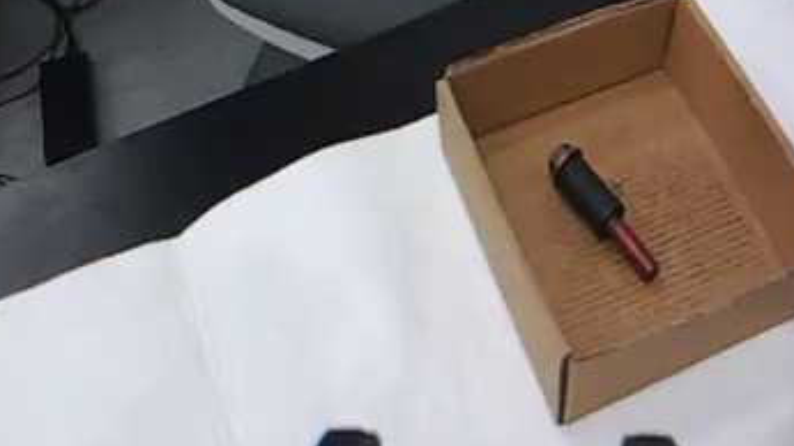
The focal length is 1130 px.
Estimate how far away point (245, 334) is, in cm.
50.5
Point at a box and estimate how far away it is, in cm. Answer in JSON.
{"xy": [765, 288], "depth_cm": 48.6}
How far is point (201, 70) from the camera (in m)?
1.549
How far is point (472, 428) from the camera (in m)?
0.480
